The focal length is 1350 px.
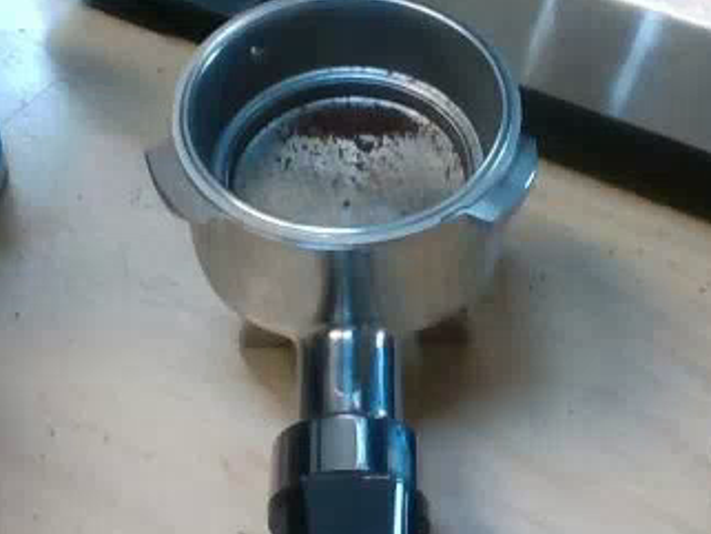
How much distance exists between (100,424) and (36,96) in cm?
10.8

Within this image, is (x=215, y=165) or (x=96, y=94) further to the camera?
(x=96, y=94)

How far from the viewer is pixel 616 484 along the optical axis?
25.1 centimetres

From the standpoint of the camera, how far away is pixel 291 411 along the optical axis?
0.27m

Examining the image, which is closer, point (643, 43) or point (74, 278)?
point (643, 43)

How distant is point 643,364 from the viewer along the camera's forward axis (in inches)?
10.65

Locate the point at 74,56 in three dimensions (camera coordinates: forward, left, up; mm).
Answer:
(348, 72, 54)

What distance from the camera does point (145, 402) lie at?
0.27 meters

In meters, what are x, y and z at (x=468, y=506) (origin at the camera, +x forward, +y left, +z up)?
(0.248, -0.021, -0.044)

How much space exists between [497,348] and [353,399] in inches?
2.38

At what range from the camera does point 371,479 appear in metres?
0.21

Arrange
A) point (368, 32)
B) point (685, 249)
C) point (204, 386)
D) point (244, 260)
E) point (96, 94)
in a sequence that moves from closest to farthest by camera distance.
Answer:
point (244, 260), point (368, 32), point (204, 386), point (685, 249), point (96, 94)

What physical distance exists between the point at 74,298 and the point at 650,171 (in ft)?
0.43

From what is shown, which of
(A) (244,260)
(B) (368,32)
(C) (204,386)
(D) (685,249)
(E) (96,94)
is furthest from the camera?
(E) (96,94)

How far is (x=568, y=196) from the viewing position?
305 mm

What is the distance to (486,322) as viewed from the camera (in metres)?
0.28

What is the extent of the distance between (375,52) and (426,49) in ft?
0.03

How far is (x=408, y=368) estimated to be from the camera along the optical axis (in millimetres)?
272

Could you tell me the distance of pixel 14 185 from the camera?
314 millimetres

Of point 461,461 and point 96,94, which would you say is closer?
point 461,461

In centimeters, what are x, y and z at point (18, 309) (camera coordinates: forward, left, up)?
(28.6, 7.1, -0.9)

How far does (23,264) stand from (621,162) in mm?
137
